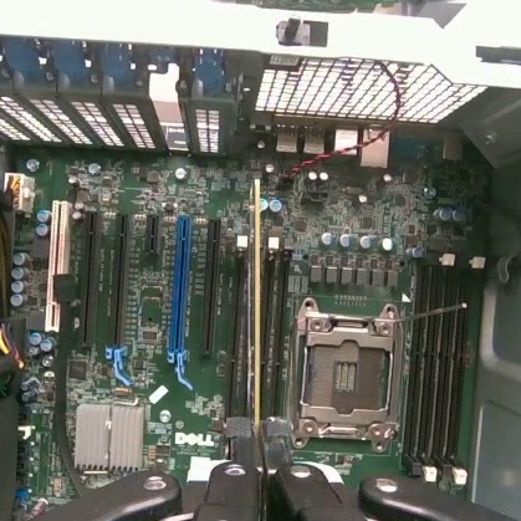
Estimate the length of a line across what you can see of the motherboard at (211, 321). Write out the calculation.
True span ≈ 31.1 cm
Opposite edges: (26, 327), (479, 314)
Span in the image = sqrt((479 - 26)^2 + (327 - 314)^2) = 453 px
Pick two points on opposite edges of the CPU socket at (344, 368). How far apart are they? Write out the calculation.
True span ≈ 8.3 cm
Opposite edges: (341, 438), (348, 316)
Span in the image = sqrt((348 - 341)^2 + (438 - 316)^2) = 122 px
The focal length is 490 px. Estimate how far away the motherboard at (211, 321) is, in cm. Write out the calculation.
Distance from the camera = focal length * true span / span in the image = 490 * 31.1 / 453 = 33.6 cm
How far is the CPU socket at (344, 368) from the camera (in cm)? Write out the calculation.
Distance from the camera = focal length * true span / span in the image = 490 * 8.3 / 122 = 33.3 cm
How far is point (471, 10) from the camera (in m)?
0.34
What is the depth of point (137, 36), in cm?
18.0
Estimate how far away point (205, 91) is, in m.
0.22
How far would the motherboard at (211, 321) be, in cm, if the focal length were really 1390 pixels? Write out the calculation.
Distance from the camera = focal length * true span / span in the image = 1390 * 31.1 / 453 = 95.4 cm
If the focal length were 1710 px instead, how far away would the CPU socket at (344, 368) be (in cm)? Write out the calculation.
Distance from the camera = focal length * true span / span in the image = 1710 * 8.3 / 122 = 116.3 cm
